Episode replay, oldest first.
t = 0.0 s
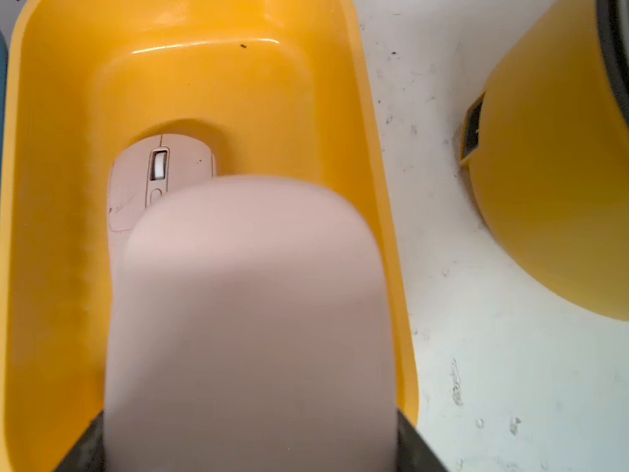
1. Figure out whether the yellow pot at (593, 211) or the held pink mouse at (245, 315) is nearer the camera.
the held pink mouse
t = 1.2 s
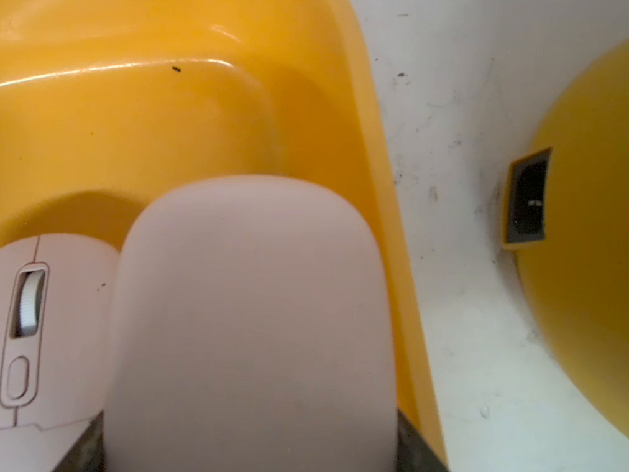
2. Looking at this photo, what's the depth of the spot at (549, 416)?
roughly 18.4 centimetres
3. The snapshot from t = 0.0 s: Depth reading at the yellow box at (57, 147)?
roughly 19.5 centimetres
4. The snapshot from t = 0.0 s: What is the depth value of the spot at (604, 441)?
roughly 25.1 centimetres
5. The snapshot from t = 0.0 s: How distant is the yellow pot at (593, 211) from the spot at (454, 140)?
roughly 10.2 centimetres
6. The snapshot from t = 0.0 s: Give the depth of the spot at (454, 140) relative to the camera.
roughly 26.3 centimetres
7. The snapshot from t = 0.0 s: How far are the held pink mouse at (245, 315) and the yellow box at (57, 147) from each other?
roughly 17.5 centimetres
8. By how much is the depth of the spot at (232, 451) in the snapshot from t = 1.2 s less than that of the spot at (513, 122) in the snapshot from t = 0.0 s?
13.0 centimetres
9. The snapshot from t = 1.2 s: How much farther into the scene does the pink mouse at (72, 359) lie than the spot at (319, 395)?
roughly 3.5 centimetres
